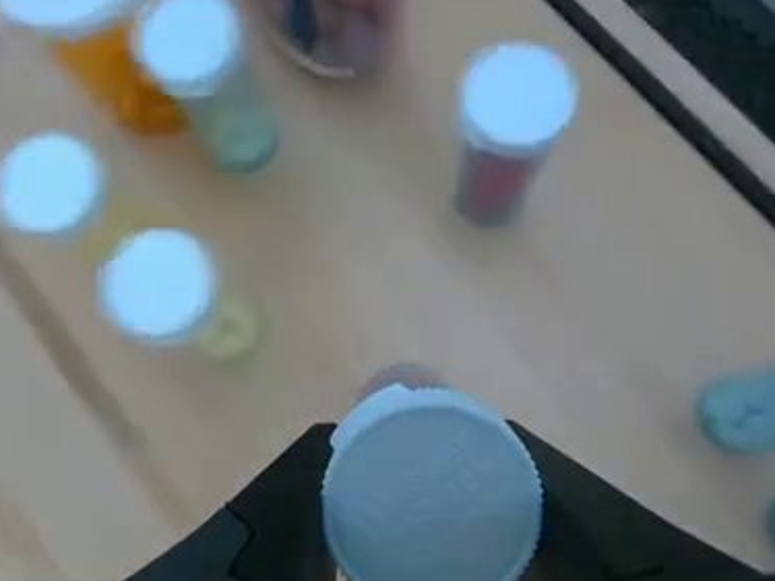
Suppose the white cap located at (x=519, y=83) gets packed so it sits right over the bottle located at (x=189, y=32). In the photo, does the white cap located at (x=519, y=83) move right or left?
left
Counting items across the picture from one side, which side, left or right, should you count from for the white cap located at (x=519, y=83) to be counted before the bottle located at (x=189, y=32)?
right
